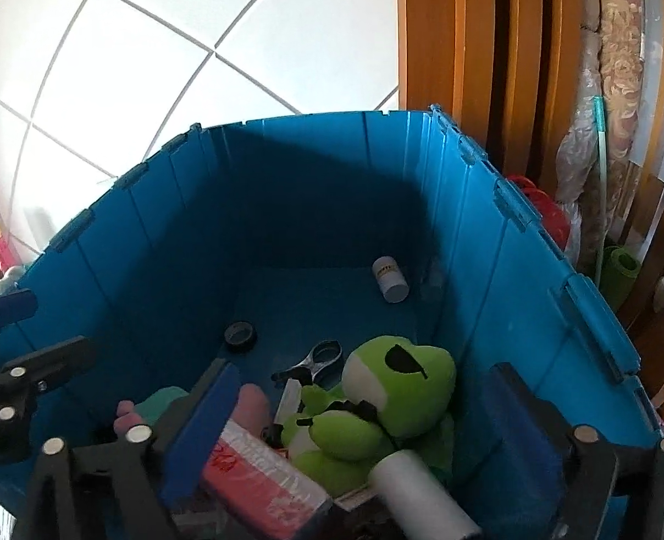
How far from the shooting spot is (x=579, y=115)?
694 mm

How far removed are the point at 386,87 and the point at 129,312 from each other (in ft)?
2.483

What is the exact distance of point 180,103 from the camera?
2.318 ft

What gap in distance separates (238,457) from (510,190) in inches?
10.86

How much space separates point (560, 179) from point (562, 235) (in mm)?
237

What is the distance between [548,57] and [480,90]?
0.254 m

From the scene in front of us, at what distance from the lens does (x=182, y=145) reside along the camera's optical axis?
0.444 metres

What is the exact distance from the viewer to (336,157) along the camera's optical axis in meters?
0.532

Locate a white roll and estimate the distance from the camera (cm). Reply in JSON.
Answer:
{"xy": [426, 510], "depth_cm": 19.3}

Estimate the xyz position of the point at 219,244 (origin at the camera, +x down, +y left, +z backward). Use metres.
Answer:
(-0.042, 0.190, -0.549)

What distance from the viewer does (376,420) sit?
0.279m

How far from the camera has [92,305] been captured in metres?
0.266

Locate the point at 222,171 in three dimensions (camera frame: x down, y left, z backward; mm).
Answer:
(-171, 194, -553)

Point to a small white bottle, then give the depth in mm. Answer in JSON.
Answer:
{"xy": [391, 279], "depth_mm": 558}

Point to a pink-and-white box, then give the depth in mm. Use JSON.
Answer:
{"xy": [261, 488], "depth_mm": 189}

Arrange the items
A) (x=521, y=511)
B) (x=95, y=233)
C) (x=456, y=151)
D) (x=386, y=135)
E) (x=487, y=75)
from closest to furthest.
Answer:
(x=521, y=511)
(x=95, y=233)
(x=456, y=151)
(x=386, y=135)
(x=487, y=75)

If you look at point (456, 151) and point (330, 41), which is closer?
point (456, 151)

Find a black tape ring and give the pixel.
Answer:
(241, 335)

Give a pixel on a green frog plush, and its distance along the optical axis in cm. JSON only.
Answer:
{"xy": [388, 394], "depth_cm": 27.6}

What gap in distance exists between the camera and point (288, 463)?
0.208 m

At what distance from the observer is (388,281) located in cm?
55.7

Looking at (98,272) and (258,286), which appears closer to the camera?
(98,272)

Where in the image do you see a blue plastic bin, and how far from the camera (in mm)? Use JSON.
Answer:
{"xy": [305, 185], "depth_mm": 565}
